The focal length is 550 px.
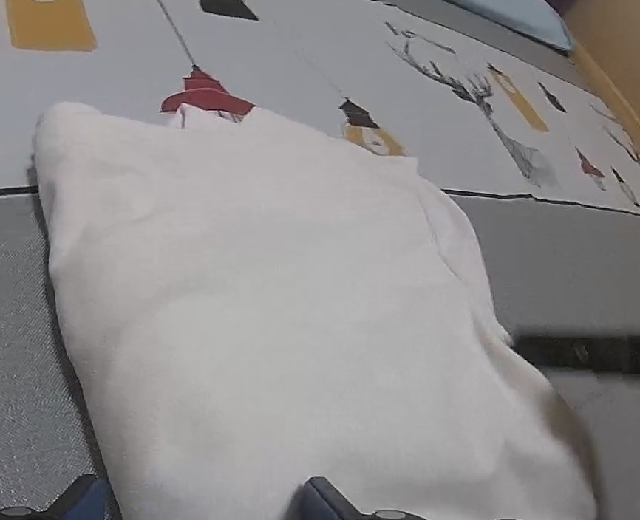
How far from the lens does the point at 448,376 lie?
0.218 m

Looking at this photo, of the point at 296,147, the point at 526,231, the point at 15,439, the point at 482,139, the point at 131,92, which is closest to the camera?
the point at 15,439

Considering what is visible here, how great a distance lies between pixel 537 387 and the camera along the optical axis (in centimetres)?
23.6

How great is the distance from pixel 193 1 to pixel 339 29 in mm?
165

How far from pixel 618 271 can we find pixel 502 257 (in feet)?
0.844

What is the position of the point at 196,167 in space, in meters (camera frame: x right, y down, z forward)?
(-0.054, -0.042, 0.240)

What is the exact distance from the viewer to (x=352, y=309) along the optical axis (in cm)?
21.9

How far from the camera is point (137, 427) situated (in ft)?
0.516

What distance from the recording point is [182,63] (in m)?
0.371

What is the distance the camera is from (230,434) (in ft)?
0.531

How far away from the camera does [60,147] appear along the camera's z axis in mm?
217

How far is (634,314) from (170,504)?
0.575 m

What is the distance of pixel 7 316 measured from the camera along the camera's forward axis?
0.662 feet

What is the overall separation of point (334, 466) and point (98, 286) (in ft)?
0.336

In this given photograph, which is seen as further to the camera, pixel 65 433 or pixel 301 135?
pixel 301 135

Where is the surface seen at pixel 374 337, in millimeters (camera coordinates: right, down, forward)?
(21, 30, 214)

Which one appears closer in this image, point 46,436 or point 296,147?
point 46,436

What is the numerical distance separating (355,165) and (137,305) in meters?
0.150

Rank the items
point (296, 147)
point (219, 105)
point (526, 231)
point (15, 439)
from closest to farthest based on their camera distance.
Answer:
1. point (15, 439)
2. point (296, 147)
3. point (219, 105)
4. point (526, 231)

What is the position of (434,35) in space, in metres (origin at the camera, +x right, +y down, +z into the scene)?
(0.164, -0.305, 0.696)

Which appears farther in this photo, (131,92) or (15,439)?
(131,92)

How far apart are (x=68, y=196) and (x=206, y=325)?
0.081m

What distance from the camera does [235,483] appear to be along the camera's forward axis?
15.3 cm
